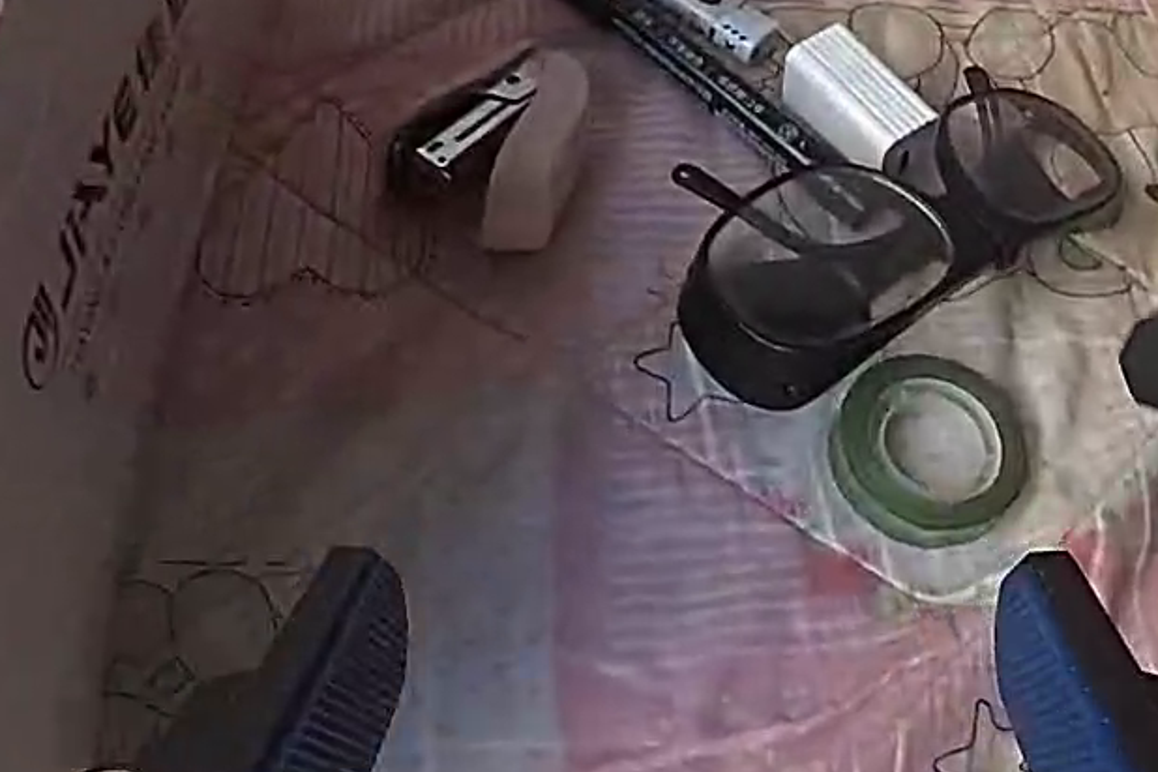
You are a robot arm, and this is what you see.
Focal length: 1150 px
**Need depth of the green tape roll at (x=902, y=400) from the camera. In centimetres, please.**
I'd say 28.4 cm.

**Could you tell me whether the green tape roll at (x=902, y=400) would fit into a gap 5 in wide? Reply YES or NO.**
YES

